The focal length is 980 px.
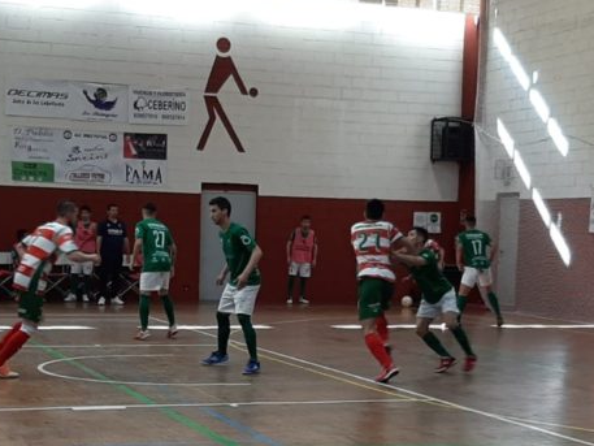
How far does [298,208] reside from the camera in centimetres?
2348

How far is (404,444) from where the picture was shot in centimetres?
767

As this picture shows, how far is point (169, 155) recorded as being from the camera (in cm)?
2223

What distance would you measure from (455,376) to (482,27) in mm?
14645

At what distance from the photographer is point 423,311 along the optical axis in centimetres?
1202

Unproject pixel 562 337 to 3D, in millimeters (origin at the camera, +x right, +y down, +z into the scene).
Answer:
(4476, 1942, 16983)

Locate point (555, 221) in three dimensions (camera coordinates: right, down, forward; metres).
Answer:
(5.57, -0.03, 21.66)

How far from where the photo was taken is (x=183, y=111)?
22.3 meters

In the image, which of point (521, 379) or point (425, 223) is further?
point (425, 223)

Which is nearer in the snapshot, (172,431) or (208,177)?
(172,431)

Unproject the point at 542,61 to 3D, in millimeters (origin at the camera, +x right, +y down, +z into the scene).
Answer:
(5426, -3577, 22235)

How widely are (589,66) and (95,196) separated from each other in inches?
429

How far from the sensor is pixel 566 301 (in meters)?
21.2

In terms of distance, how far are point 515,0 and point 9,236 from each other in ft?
42.0

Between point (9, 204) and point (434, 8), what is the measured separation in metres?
11.2

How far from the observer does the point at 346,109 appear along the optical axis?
78.3 ft

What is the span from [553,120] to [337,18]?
18.5ft

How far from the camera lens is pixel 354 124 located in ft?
78.6

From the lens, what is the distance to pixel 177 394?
9.50 metres

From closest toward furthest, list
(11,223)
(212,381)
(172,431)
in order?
(172,431)
(212,381)
(11,223)

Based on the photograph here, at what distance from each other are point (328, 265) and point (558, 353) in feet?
32.3

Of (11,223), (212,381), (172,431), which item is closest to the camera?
(172,431)

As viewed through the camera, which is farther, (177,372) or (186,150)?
(186,150)
